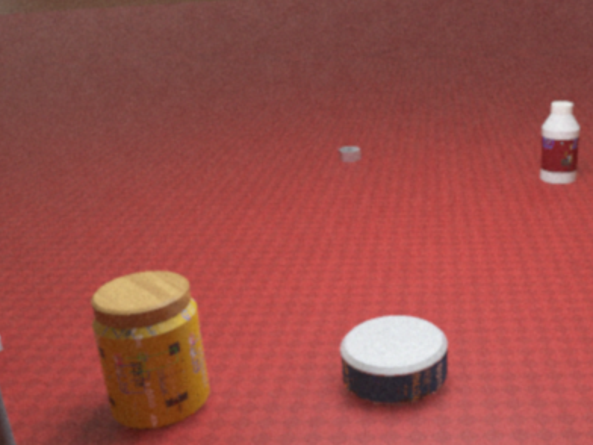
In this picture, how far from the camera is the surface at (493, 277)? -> 70.7 centimetres
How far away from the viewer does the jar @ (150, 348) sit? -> 50.9 centimetres
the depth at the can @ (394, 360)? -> 52.0 centimetres
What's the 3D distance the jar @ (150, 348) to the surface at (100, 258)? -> 37.2 centimetres
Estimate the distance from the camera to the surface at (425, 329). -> 55.7 centimetres
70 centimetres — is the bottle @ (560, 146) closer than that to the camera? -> No
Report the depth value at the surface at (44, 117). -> 163.8 centimetres
